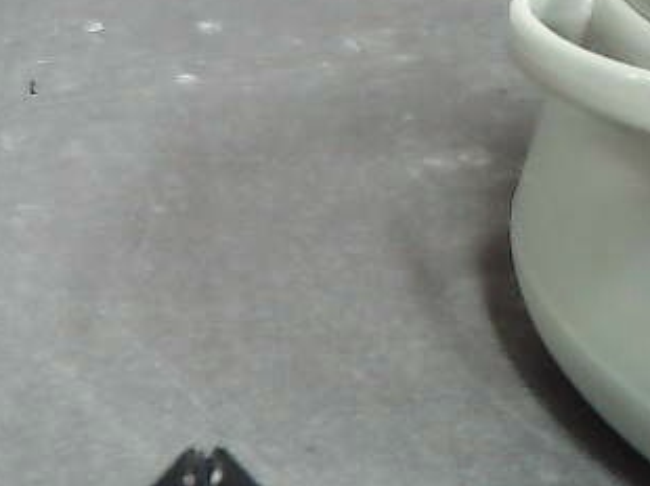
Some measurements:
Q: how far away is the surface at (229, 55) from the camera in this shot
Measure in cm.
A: 51.2 centimeters
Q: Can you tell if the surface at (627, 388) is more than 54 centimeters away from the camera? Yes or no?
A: No
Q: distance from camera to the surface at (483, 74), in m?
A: 0.515 meters
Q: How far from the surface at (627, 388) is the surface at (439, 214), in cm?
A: 14.8 centimeters
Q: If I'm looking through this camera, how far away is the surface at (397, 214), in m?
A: 0.391 meters
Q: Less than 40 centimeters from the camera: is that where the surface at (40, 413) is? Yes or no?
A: Yes
